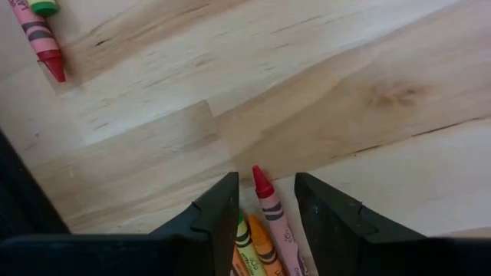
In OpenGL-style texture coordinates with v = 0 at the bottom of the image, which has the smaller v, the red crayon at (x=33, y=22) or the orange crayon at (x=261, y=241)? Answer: the orange crayon
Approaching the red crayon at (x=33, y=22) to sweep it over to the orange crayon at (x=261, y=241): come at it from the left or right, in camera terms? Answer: left
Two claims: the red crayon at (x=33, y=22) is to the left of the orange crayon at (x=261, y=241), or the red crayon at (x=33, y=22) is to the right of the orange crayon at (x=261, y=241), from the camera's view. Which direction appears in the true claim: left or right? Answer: left
